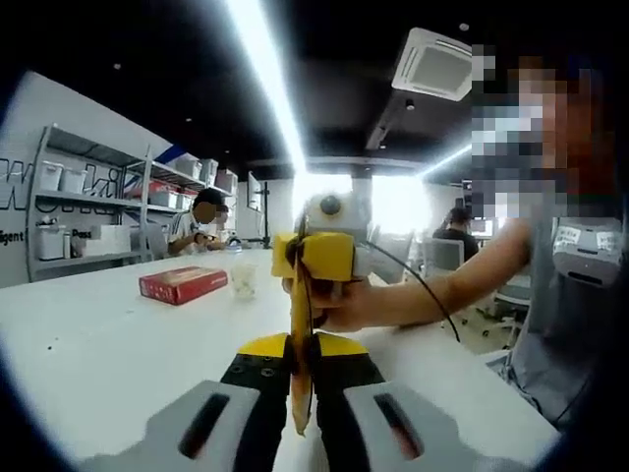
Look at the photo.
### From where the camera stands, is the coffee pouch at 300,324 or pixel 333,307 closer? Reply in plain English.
Comparing the coffee pouch at 300,324 with pixel 333,307, the nearer to the camera is the coffee pouch at 300,324.

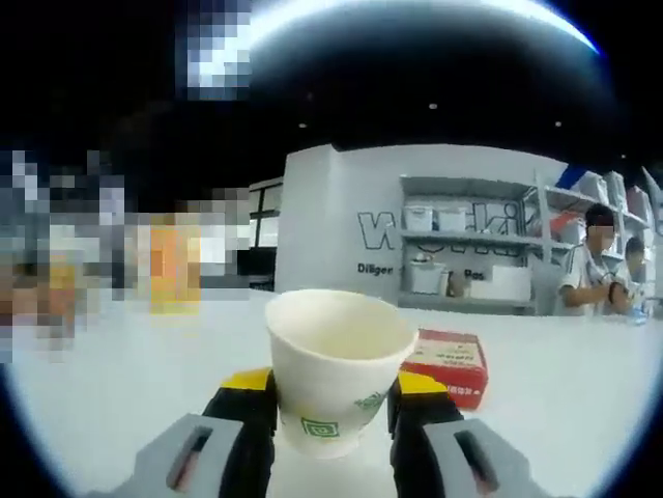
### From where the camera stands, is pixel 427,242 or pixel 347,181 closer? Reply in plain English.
Comparing pixel 427,242 with pixel 347,181, the nearer to the camera is pixel 427,242.

